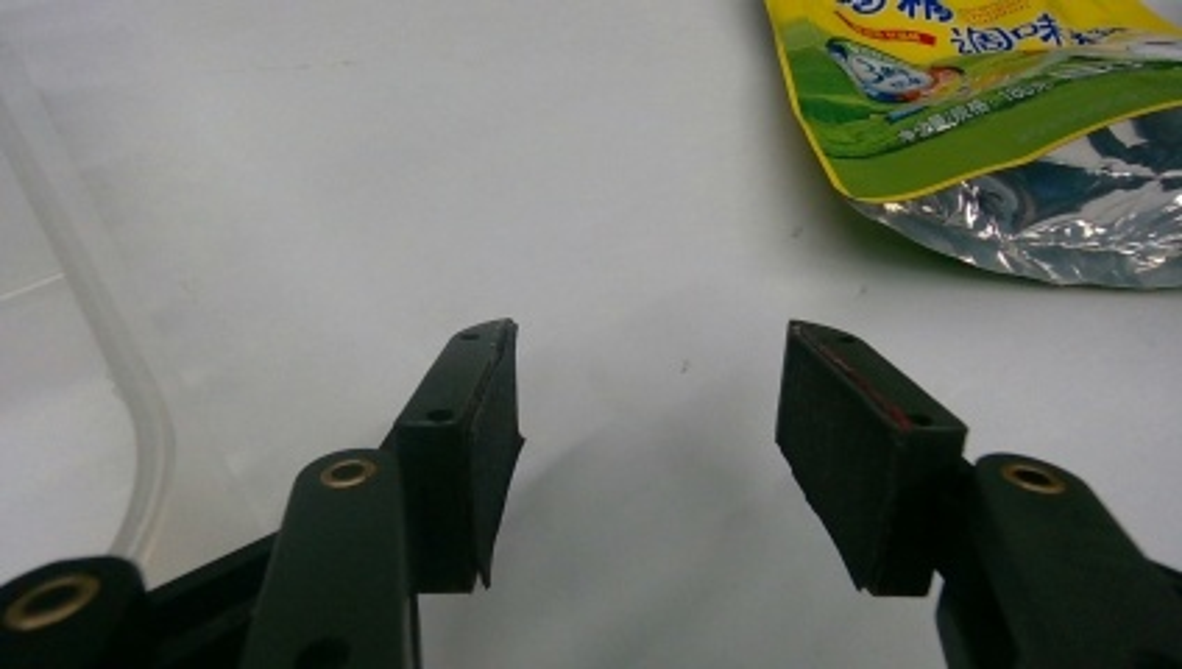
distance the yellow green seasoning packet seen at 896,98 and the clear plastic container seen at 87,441 21.0 cm
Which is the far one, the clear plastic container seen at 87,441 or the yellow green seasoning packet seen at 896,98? the yellow green seasoning packet
